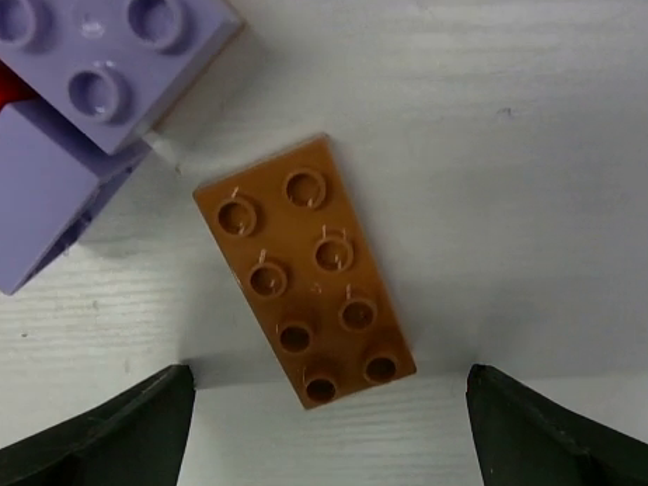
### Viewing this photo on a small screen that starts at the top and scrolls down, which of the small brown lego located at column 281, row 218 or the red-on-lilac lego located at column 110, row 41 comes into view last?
the small brown lego

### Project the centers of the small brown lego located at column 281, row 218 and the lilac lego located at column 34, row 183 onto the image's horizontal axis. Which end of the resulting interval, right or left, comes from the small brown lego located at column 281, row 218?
right

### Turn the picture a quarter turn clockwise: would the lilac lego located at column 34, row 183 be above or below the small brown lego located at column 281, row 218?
above

